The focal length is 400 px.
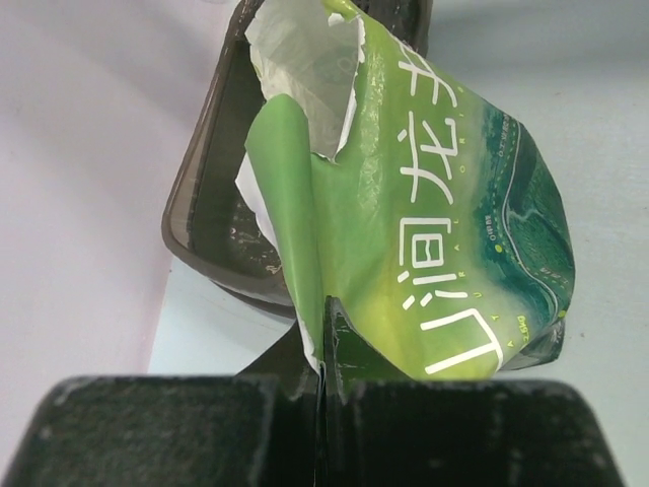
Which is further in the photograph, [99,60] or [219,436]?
[99,60]

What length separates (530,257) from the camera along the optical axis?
225mm

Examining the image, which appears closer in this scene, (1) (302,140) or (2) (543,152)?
(1) (302,140)

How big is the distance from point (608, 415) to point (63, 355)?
0.630 meters

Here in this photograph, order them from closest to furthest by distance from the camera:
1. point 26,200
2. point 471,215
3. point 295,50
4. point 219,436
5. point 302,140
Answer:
point 219,436, point 302,140, point 295,50, point 471,215, point 26,200

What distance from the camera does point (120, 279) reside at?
0.585m

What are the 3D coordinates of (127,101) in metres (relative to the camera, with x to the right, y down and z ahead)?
(-0.277, -0.200, 0.542)

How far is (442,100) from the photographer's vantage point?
0.602ft

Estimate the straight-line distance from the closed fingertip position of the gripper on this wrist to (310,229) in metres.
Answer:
0.037

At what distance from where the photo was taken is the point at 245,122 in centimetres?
51.7

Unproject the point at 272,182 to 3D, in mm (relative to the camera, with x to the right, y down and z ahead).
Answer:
(-17, -20, 120)

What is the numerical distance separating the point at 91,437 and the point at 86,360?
0.652 m

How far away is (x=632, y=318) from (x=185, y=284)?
543 millimetres

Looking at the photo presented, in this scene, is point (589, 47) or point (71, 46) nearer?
point (589, 47)

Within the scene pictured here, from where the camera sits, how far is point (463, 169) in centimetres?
19.9

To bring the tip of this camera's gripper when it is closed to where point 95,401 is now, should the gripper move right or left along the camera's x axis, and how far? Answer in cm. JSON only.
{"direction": "left", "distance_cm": 1.8}

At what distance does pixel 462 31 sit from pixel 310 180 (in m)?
0.353

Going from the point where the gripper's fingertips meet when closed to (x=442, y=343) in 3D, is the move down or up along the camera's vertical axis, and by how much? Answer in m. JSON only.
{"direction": "down", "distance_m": 0.026}

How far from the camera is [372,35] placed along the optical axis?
162mm

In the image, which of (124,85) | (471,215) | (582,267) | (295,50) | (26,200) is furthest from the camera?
(124,85)

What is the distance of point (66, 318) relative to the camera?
53.8 cm

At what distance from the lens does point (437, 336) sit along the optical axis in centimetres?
17.7

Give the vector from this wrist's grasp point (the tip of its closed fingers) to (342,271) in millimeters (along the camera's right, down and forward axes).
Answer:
(7, -9, -2)

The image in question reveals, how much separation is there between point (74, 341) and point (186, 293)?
16.2cm

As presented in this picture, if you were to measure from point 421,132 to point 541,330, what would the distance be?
119 mm

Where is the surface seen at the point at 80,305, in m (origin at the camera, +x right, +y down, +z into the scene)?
(-0.346, 0.083, 0.549)

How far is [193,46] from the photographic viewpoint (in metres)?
0.599
